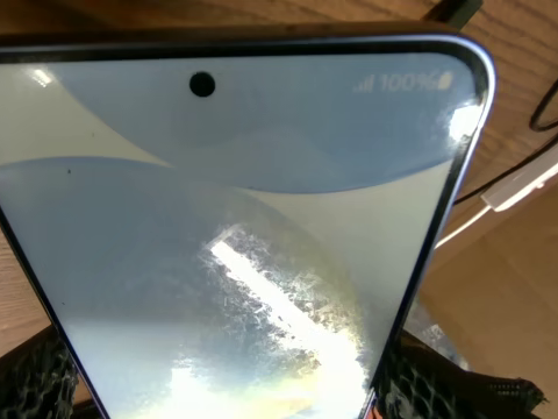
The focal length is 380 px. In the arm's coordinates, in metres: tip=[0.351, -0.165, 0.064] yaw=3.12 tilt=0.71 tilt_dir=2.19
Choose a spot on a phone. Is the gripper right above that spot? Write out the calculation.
Phone: pixel (219, 169)
Where the gripper would land: (230, 343)
Gap right in the image ≈ 0.005 m (measured parallel to the ground, though from here the point appears left of the landing spot)
Gap up in the image ≈ 0.051 m
Image right, in the arm's axes = (cos(yaw), sin(yaw)) = (cos(3.12), sin(3.12)) = (-1.000, 0.022)
Image up, in the arm's axes = (-sin(yaw), cos(yaw)) = (-0.022, -1.000)
Move = gap right × image right + gap up × image up = 0.005 × (-1.000, 0.022) + 0.051 × (-0.022, -1.000) = (-0.006, -0.051) m
Target = tip + move = (0.351, -0.165) + (-0.006, -0.051) = (0.345, -0.216) m
Length of the move = √((-0.006)² + (-0.051)²) = 0.051 m
Lined up (within 0.02 m)? 0.051 ≥ 0.02, so no
